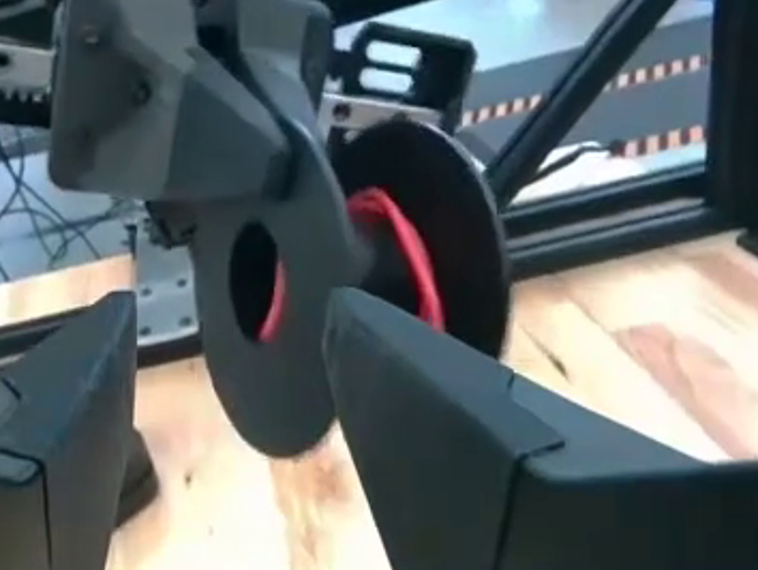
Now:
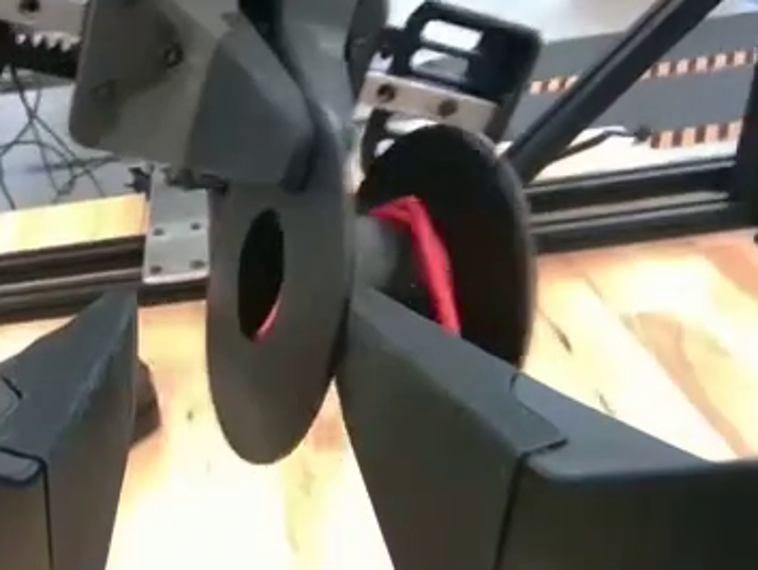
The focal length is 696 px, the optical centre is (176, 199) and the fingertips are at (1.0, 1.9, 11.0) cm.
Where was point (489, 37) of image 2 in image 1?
[427, 52]
